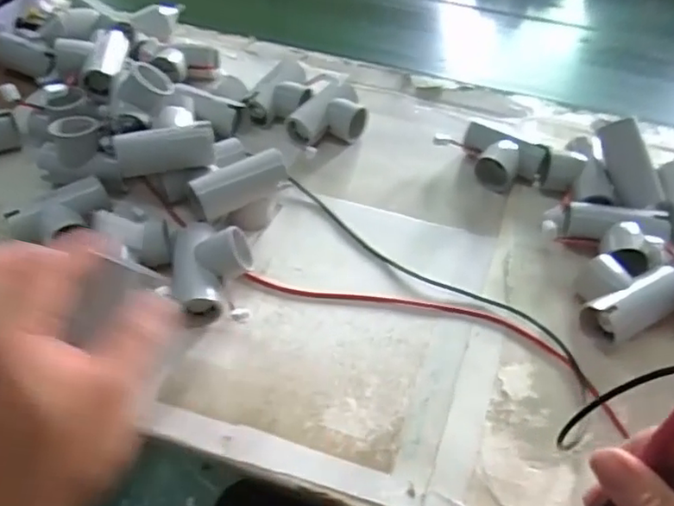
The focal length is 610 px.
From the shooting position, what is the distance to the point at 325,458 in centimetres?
38.3

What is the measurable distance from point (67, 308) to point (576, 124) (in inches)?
18.96

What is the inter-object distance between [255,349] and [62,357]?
165mm

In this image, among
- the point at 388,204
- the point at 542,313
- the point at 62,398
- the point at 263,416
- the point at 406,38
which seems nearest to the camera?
the point at 62,398

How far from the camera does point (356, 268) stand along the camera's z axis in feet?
1.593

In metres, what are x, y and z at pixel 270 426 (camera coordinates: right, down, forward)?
(-0.043, 0.112, 0.398)

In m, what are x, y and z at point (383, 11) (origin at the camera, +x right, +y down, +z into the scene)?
(0.163, -0.842, 2.128)

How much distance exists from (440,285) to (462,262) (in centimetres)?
2.9

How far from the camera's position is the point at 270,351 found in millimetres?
435

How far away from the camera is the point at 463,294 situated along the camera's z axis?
0.462 m

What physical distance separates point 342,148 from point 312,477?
31.5 centimetres

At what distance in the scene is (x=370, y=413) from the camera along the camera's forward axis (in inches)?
15.77

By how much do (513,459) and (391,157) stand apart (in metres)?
0.298

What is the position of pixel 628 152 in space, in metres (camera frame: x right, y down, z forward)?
(0.239, -0.083, 0.490)

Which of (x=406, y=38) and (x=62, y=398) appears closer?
(x=62, y=398)

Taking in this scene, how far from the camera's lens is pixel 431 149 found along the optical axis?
0.574 meters

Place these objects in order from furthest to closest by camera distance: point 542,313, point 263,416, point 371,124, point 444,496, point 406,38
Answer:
point 406,38 → point 371,124 → point 542,313 → point 263,416 → point 444,496

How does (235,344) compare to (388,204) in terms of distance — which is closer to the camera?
(235,344)

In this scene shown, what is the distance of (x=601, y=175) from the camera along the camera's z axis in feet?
1.648

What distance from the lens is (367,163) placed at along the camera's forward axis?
56.6 cm

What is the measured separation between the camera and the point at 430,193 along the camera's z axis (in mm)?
537

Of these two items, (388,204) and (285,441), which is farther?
(388,204)

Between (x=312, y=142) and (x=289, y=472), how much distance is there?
0.980ft
